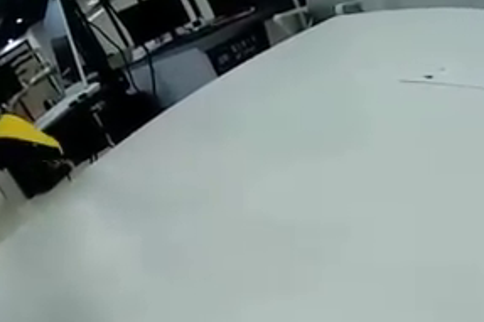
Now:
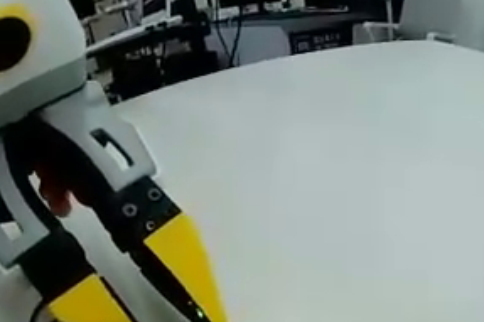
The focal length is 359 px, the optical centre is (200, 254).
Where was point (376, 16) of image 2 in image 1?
[283, 5]
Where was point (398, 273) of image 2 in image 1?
[329, 274]
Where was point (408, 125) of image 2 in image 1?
[323, 123]
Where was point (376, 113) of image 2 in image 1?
[293, 121]
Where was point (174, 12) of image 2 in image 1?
[89, 78]
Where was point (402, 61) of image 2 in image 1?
[311, 52]
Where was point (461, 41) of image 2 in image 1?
[367, 4]
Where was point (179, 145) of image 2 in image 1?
[129, 212]
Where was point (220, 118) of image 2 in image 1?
[158, 173]
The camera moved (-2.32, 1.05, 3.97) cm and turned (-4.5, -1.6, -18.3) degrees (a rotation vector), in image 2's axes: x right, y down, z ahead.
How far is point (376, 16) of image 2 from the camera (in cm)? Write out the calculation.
Same point in image 1: (283, 5)
Lens distortion: too large to triangulate
Depth ≈ 176.6 cm
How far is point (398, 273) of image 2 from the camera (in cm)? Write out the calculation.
Same point in image 1: (329, 274)
Lens distortion: too large to triangulate
Depth ≈ 15.9 cm
